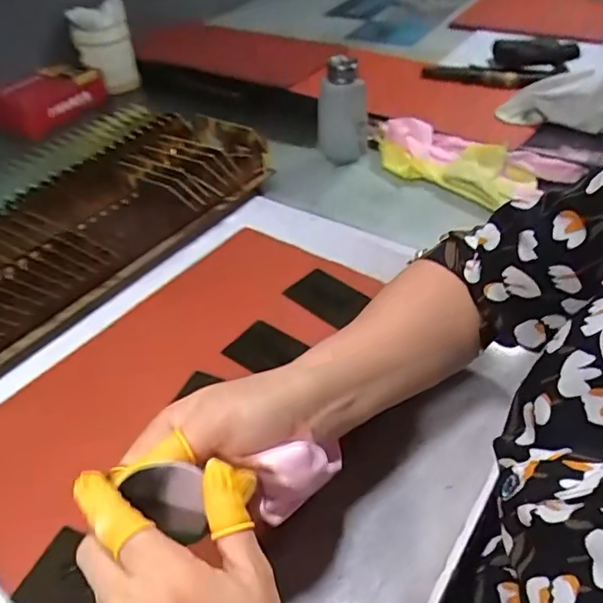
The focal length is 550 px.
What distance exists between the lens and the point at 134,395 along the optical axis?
51.8cm

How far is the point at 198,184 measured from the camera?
583mm

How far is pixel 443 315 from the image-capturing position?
0.376 metres

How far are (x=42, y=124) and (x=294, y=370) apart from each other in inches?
31.48

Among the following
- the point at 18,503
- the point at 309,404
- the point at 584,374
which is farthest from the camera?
the point at 18,503

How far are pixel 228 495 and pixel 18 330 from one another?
1.024 feet

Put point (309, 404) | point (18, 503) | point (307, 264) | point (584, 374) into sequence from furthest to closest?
point (307, 264) > point (18, 503) > point (309, 404) > point (584, 374)

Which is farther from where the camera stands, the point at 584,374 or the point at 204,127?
the point at 204,127

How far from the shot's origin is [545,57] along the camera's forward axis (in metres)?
0.822

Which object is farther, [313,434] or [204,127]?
[204,127]

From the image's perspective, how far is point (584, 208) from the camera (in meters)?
0.300

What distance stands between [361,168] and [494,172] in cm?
16.5

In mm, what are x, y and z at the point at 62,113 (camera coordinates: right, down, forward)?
(-385, -303, 894)

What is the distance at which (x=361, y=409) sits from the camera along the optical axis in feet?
1.115

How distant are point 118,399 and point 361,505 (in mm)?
251

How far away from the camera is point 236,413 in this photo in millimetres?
284

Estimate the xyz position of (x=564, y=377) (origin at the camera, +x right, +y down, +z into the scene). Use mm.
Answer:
(123, 35, 258)

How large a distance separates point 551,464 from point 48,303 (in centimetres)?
42.0

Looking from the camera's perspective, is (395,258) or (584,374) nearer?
(584,374)

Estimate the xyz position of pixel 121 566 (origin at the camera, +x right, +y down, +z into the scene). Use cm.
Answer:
(-7.4, 10.9, 22.8)

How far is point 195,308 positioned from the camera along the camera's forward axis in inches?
22.38

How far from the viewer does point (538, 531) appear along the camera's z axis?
236 millimetres

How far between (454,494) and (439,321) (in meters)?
0.122
